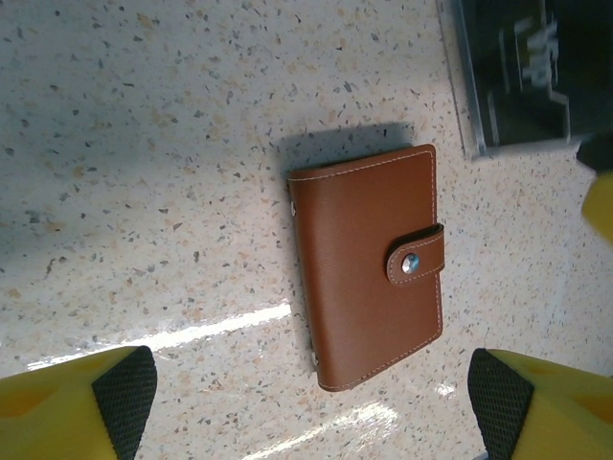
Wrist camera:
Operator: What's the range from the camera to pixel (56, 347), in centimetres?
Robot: 13 centimeters.
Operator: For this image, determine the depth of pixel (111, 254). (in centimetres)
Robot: 13 centimeters.
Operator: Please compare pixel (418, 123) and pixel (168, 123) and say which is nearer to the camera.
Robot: Pixel (168, 123).
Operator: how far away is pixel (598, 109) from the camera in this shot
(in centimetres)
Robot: 18 centimeters.
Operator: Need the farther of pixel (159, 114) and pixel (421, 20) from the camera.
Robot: Pixel (421, 20).
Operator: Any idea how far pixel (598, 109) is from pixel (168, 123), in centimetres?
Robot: 19 centimeters.
